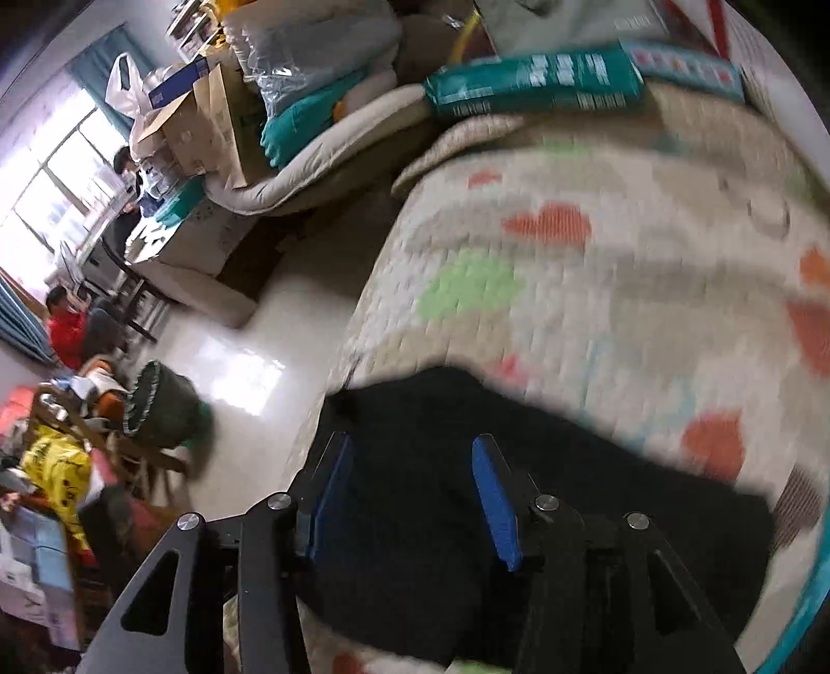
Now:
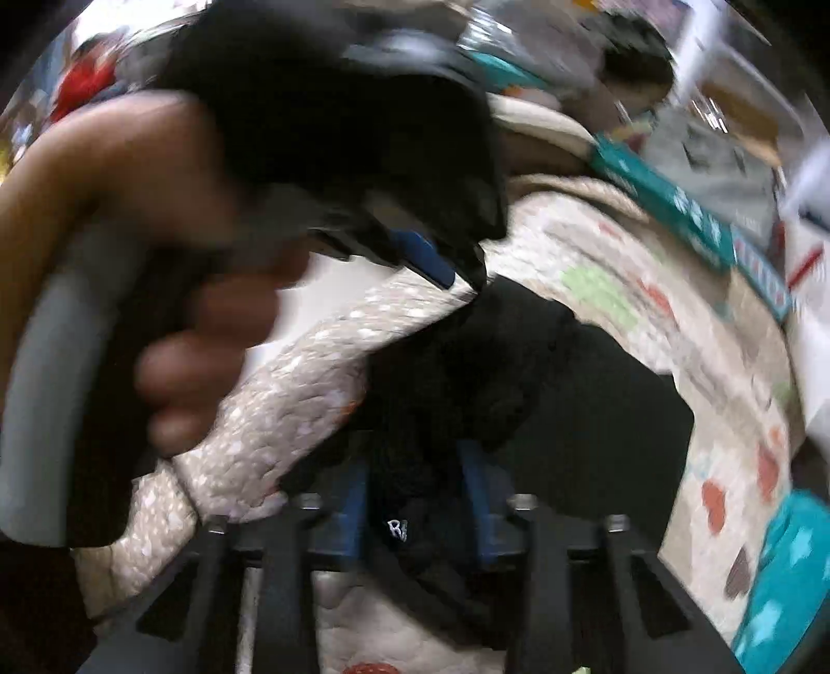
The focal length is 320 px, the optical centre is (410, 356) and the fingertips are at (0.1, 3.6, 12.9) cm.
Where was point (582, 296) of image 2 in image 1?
[441, 314]
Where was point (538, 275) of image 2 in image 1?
[396, 323]
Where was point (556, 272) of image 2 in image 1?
[413, 304]
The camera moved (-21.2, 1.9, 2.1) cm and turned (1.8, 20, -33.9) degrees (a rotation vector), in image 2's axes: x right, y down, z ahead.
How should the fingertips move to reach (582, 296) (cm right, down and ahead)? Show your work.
Match in image 1: (441, 314)
Lens distortion: too large to triangulate
Depth by eye ~ 26.2 cm
Right of the camera ~ 16.0 cm
Down from the camera ~ -5.6 cm
Offset = (right, down, depth) - fingertips = (16.0, -5.6, 26.2) - (0.1, 3.6, 12.9) = (15.9, -9.2, 13.3) cm
Is that point where the fingertips would close? no
